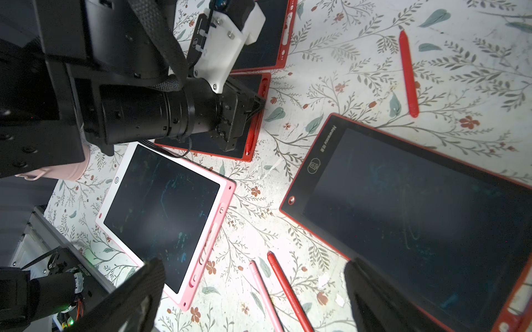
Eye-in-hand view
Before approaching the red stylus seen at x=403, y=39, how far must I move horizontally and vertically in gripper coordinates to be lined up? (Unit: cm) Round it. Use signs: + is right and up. (19, 11)
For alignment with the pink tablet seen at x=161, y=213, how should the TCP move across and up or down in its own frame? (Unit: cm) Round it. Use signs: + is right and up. (-17, -13)
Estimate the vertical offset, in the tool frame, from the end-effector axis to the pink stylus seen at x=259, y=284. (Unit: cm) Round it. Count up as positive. -15
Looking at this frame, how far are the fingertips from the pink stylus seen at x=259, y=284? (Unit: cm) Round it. 17
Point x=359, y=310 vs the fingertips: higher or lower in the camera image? lower
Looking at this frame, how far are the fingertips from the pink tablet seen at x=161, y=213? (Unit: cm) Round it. 29
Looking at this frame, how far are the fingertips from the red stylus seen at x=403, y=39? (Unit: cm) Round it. 31
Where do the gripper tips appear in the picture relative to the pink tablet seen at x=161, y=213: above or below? below
